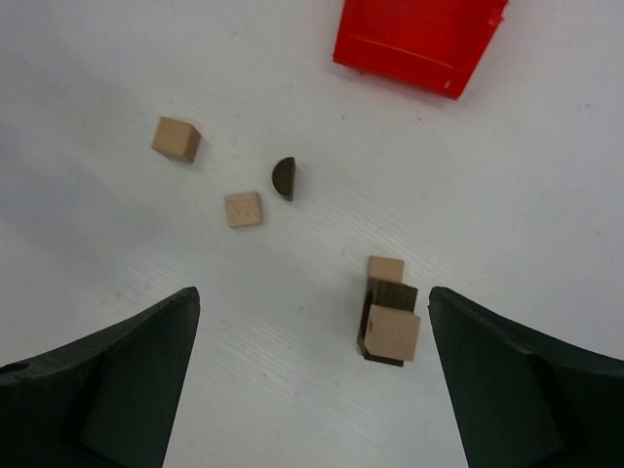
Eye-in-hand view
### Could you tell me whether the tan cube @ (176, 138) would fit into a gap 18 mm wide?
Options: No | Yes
No

